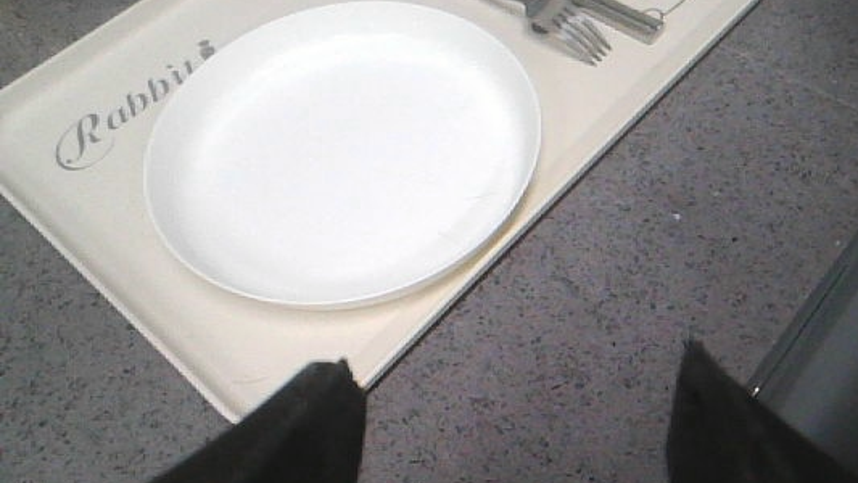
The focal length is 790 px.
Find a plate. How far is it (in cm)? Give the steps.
Position in the image: (351, 145)
Endpoints: (147, 154), (536, 154)
Apparent size = 536 − 147 = 389 px
Physical size ≈ 18.2 cm
Distance = focal length × physical size / apparent size = 790 × 18.2 / 389 = 37.0 cm
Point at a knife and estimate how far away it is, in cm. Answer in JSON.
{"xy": [638, 24], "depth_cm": 42.3}
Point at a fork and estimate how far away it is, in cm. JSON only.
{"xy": [552, 16], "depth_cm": 42.7}
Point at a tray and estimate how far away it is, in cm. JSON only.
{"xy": [76, 119], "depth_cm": 41.2}
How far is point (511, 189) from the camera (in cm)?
36.1
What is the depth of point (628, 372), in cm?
31.7
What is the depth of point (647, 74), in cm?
40.5
